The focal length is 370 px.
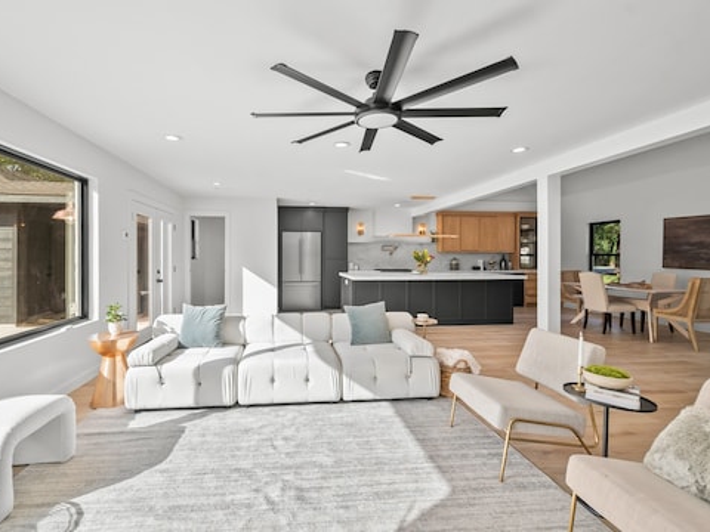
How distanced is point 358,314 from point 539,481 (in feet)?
6.52

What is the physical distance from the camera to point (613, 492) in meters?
1.48

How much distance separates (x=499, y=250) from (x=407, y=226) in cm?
234

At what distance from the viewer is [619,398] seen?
1.90 meters

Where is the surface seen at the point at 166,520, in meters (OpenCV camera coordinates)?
(-0.92, 1.24, 1.73)

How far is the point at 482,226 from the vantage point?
365 inches

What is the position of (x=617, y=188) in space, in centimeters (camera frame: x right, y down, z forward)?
(537, -160, 793)

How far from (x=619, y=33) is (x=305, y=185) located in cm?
472

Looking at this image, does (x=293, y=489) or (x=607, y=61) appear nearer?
(x=293, y=489)

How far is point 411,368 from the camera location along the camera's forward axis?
327cm

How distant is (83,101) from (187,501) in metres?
2.96

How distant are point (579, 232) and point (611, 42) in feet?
25.2

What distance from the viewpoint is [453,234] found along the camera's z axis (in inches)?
363

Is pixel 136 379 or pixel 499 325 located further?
pixel 499 325

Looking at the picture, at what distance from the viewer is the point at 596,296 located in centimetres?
617

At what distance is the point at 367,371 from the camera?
318cm

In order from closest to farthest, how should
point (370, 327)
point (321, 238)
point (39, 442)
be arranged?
point (39, 442) → point (370, 327) → point (321, 238)

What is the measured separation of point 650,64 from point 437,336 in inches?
167

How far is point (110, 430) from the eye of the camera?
257cm

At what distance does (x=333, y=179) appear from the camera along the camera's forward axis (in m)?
5.82

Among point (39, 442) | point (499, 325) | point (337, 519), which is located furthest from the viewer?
point (499, 325)

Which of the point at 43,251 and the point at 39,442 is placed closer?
the point at 39,442

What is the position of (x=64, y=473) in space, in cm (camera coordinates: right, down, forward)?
(-173, 124, 207)
